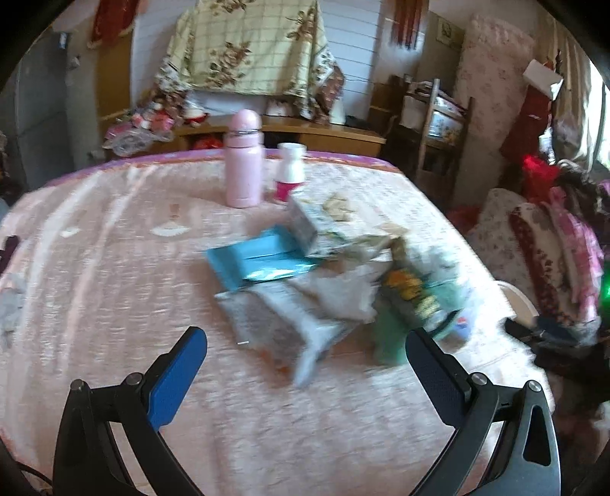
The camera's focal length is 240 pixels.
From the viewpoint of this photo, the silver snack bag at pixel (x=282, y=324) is 20.4cm away.
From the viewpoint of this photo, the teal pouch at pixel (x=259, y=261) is 25.3cm away.
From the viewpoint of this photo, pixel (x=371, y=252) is 26.1cm away.
